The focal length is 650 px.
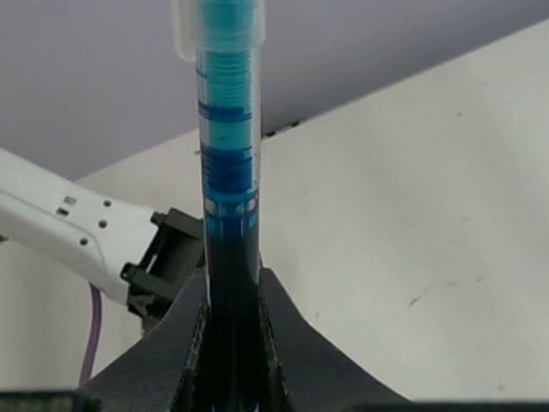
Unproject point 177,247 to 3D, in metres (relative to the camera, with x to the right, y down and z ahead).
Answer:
(-0.069, 0.029, 0.456)

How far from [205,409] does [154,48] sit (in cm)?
60.7

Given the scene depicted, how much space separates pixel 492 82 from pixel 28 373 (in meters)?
0.54

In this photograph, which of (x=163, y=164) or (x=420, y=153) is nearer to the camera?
(x=420, y=153)

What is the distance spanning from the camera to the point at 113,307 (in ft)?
2.07

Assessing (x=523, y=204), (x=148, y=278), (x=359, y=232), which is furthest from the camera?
(x=359, y=232)

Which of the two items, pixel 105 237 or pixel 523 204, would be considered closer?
pixel 105 237

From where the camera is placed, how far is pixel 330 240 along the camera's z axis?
1.979ft

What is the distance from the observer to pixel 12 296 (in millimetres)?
691

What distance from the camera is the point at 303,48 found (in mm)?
710

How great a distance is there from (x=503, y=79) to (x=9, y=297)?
1.870 feet

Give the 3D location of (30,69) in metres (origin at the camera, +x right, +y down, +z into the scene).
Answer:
(-0.256, -0.142, 0.659)

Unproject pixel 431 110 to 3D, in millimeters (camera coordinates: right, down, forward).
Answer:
(160, -97, 664)

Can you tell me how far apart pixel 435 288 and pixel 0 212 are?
34.1 centimetres

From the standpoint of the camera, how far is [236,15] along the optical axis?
8.7 centimetres

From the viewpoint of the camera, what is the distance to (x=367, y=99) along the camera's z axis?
70.8cm

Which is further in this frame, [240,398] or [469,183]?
[469,183]

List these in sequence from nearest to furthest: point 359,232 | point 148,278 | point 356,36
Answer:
1. point 148,278
2. point 359,232
3. point 356,36

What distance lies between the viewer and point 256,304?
118 millimetres

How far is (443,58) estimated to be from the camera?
75.4 cm

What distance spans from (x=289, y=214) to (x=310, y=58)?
0.19 m

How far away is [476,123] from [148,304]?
37.1 cm

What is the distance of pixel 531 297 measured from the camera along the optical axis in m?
0.50
